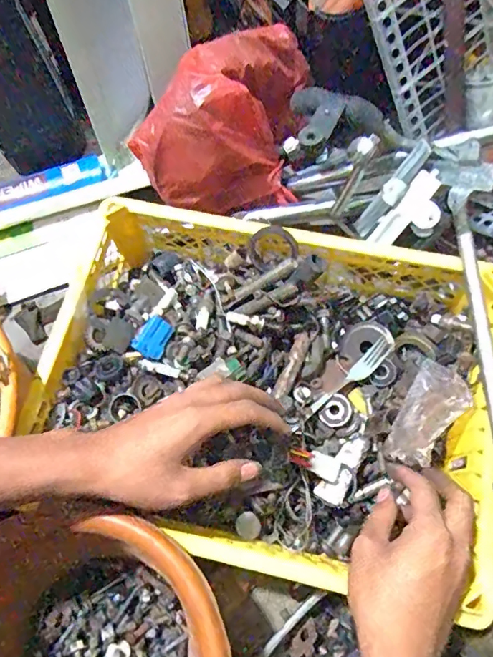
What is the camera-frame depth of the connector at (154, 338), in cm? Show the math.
Edges: (166, 320), (143, 356)
True size across the line of sight ≈ 4.3 cm
Size in pixels = √((166 − 143)² + (356 − 320)²) = 43 px
Focal length ≈ 490 px
Depth = focal length × true size / size in pixels = 490 × 4.3 / 43 = 49.0 cm
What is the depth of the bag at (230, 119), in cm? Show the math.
Edges: (225, 35), (225, 215)
True size across the line of sight ≈ 20.9 cm
Size in pixels = 215 − 35 = 180 px
Depth = focal length × true size / size in pixels = 490 × 20.9 / 180 = 56.9 cm
